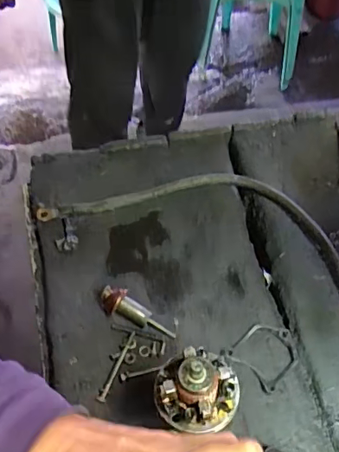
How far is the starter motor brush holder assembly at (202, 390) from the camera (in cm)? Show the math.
Edges: (153, 390), (240, 390)
Real size ≈ 7.2 cm
Apparent size = 240 - 153 = 87 px
Focal length ≈ 490 px
Distance = focal length × real size / apparent size = 490 × 7.2 / 87 = 40.6 cm
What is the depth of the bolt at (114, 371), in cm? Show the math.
Edges: (135, 332), (98, 401)
Real size ≈ 8.7 cm
Apparent size = √((135 - 98)² + (401 - 332)²) = 78 px
Distance = focal length × real size / apparent size = 490 × 8.7 / 78 = 54.7 cm
